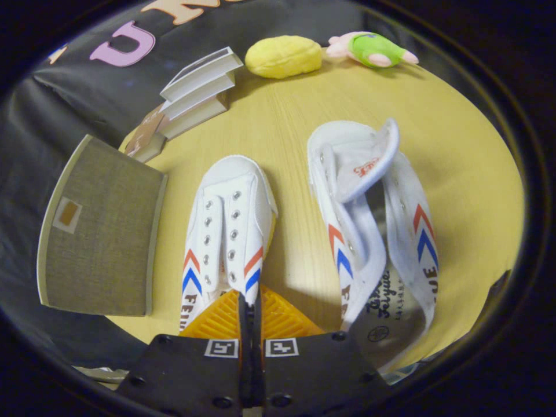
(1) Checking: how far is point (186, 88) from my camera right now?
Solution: 26.5 cm
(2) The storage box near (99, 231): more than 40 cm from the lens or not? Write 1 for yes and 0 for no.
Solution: 0
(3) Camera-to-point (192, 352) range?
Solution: 5.0 cm
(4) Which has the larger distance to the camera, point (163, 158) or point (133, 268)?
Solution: Point (163, 158)
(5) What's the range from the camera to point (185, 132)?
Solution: 34.5 cm
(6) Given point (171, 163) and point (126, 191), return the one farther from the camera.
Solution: Point (171, 163)
